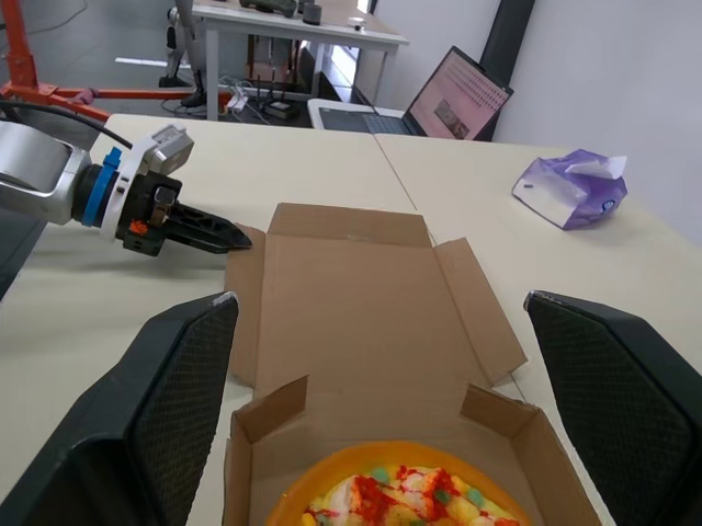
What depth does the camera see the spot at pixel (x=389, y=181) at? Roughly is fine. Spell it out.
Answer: twenty-three inches
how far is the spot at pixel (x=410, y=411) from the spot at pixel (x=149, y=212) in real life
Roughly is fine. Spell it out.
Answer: ten inches
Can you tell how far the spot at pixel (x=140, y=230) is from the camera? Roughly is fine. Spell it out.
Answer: fourteen inches
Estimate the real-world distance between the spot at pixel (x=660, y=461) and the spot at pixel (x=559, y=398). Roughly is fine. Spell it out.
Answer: one inch
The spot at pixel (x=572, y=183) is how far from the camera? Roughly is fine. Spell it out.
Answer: twenty-two inches
